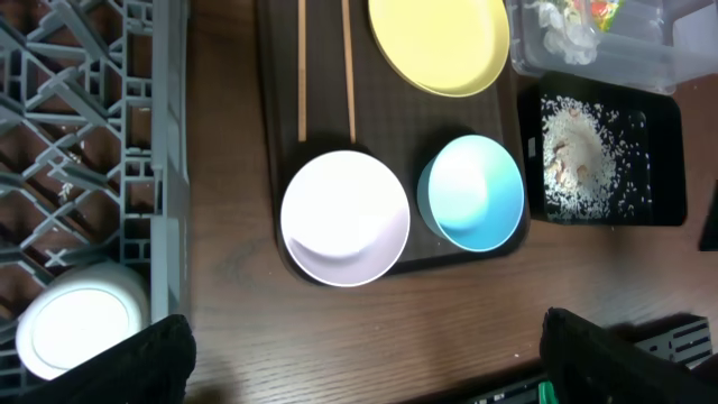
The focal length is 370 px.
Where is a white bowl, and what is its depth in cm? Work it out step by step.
Pixel: (344, 219)
Opposite edges: (298, 172), (391, 265)
Apparent size = √((391 − 298)² + (265 − 172)²) = 132 px
Physical size ≈ 12.0 cm
Depth = focal length × physical size / apparent size = 370 × 12.0 / 132 = 33.6 cm
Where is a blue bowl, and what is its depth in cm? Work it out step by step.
Pixel: (469, 192)
Opposite edges: (436, 157), (512, 233)
Apparent size = √((512 − 436)² + (233 − 157)²) = 107 px
Physical size ≈ 11.7 cm
Depth = focal length × physical size / apparent size = 370 × 11.7 / 107 = 40.5 cm
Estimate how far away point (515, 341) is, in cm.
43.5
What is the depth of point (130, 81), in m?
0.300
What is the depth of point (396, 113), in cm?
39.9
